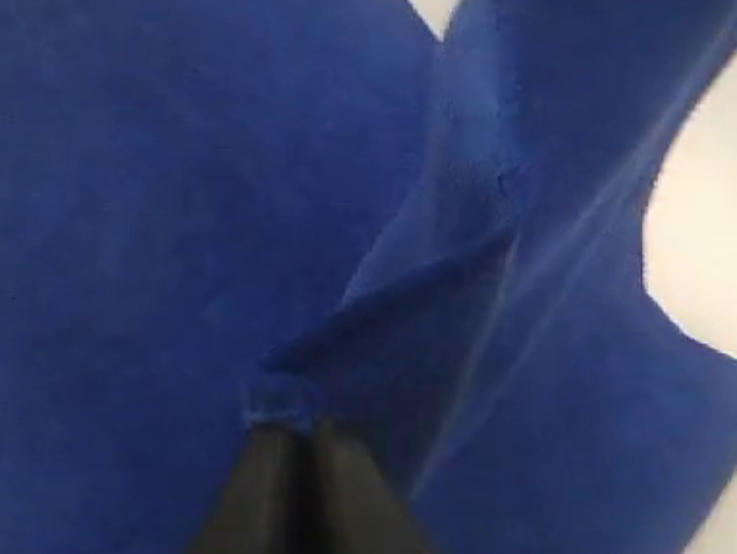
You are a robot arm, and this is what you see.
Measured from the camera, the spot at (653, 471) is 38.4 centimeters away.
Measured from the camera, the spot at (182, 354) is 33.4 centimeters away.
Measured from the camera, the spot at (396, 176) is 39.5 centimeters away.
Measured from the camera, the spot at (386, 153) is 39.8 centimeters away.
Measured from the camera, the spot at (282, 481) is 9.9 centimeters away.
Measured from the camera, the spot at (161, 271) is 34.3 centimeters away.
